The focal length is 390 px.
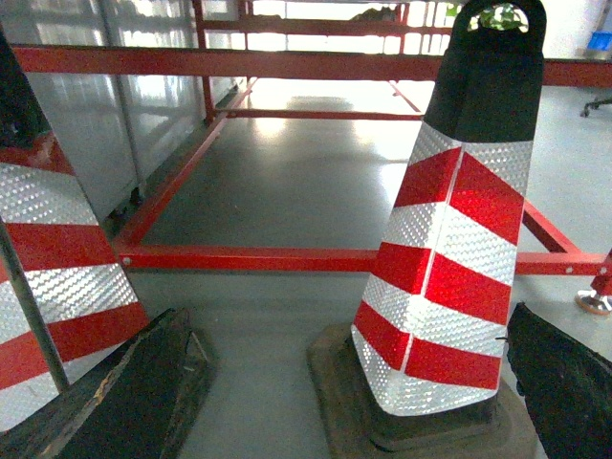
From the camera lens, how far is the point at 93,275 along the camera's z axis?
1.678ft

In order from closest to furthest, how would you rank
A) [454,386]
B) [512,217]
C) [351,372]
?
1. [512,217]
2. [454,386]
3. [351,372]

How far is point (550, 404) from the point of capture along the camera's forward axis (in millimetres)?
84

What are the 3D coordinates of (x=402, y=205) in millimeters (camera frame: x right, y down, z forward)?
(123, -47, 546)

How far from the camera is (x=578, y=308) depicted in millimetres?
947

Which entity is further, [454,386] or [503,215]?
[454,386]

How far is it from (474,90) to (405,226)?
19.0 centimetres

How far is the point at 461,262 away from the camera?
48.6 cm

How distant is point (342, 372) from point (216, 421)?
241 millimetres

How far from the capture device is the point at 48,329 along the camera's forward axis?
0.455 meters

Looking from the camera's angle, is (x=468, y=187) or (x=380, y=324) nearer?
(x=468, y=187)

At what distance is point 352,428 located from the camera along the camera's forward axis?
2.094 feet

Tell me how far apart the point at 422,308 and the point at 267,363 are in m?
0.386

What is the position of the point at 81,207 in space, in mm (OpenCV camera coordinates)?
(-298, -41, 493)

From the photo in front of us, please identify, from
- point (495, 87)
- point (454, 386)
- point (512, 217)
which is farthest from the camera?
point (454, 386)

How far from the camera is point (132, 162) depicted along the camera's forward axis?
1.205m

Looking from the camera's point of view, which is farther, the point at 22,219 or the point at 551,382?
the point at 22,219

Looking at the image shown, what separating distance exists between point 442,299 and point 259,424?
0.388 metres

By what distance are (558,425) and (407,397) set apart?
1.734ft

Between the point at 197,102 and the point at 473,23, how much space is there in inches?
66.68

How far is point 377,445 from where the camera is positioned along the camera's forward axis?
60.8 centimetres

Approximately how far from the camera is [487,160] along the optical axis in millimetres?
437

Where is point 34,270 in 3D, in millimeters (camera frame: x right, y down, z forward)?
(-315, 35, 434)
